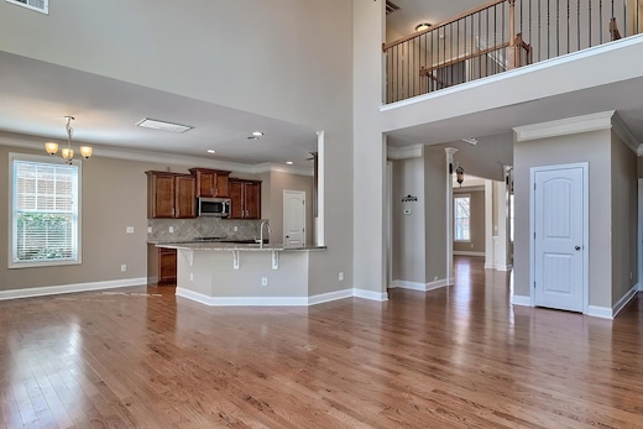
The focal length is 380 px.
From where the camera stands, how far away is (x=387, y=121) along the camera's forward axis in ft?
18.6

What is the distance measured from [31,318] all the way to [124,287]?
228 cm

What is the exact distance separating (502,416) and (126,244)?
23.2ft

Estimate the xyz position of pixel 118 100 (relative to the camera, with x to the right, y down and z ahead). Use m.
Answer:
(-2.26, -1.27, 4.29)

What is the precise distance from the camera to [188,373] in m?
3.08

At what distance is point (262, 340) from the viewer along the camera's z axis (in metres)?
3.93

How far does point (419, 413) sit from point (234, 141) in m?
5.17

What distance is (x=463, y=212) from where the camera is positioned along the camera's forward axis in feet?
46.9

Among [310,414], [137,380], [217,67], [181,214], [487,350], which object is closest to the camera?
[310,414]

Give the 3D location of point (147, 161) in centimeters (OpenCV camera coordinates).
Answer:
(-346, -106, 768)

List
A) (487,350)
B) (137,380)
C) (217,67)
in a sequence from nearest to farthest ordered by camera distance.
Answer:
(137,380) → (487,350) → (217,67)

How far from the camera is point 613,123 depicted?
4822 millimetres

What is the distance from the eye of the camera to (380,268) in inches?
230

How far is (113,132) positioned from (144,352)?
12.4ft

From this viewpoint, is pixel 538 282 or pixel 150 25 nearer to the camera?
pixel 150 25

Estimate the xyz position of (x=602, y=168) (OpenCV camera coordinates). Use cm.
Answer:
(358, -58, 484)

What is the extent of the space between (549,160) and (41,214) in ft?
26.4

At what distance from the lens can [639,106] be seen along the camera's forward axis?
14.5 feet

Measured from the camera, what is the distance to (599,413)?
7.94ft

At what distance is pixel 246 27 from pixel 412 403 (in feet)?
14.5

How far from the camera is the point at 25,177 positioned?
6438 millimetres

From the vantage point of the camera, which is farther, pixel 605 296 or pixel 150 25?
pixel 605 296

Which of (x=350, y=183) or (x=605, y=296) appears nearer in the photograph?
(x=605, y=296)
